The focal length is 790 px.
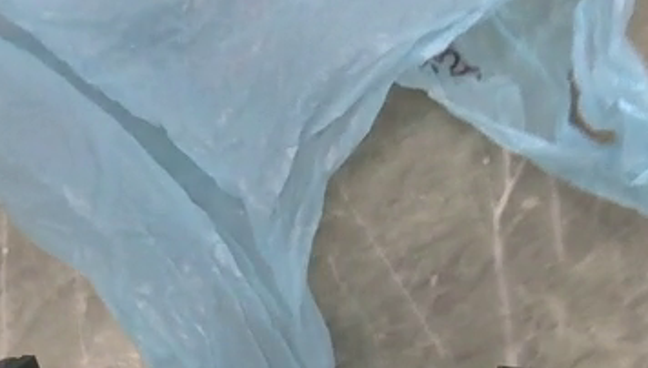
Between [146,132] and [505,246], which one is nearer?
[146,132]

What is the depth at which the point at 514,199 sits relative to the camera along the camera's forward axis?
1.243ft

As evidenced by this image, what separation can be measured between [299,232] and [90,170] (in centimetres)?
8.2

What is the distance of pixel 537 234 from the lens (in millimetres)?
377

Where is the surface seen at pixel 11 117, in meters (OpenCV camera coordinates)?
(-0.122, -0.026, 0.309)

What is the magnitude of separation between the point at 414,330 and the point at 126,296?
5.45 inches

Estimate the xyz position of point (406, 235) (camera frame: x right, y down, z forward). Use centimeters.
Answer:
(3.9, 2.5, 37.2)

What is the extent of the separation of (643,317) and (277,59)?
0.21 meters

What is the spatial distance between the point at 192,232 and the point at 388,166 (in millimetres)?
118

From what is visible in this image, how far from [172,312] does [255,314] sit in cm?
3.2

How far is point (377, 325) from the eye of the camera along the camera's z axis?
363mm

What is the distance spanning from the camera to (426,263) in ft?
1.21

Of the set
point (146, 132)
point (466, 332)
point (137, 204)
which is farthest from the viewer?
point (466, 332)

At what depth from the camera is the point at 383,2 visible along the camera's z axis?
0.992 ft

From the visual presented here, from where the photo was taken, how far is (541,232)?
37.7 centimetres

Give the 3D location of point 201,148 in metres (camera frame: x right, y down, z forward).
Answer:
(-0.048, -0.013, 0.306)

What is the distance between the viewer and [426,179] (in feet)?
1.24

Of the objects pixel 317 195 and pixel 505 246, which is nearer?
pixel 317 195

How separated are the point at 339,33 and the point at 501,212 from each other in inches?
5.05

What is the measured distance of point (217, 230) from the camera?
0.980 feet

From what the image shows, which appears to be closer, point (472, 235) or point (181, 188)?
point (181, 188)

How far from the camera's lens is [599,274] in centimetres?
37.5

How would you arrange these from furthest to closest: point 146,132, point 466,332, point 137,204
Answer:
point 466,332, point 146,132, point 137,204
